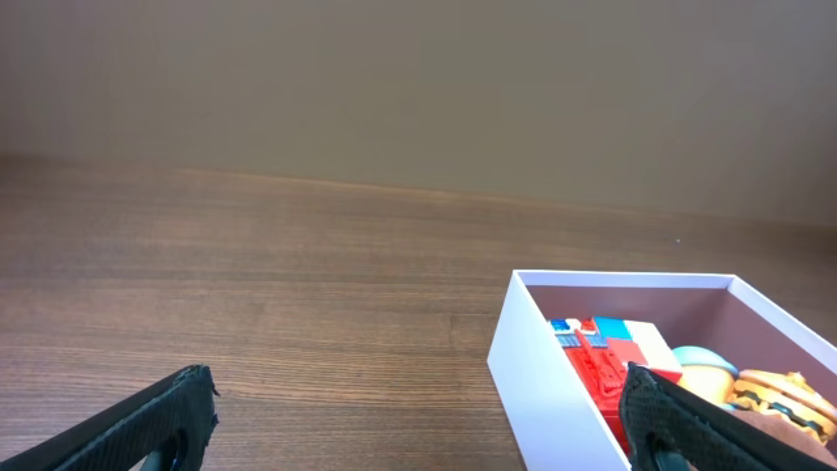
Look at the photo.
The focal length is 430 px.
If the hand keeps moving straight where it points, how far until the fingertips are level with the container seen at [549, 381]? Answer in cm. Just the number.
11.1
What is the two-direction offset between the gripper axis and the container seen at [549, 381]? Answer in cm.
7.6 to the right, 10.9 down
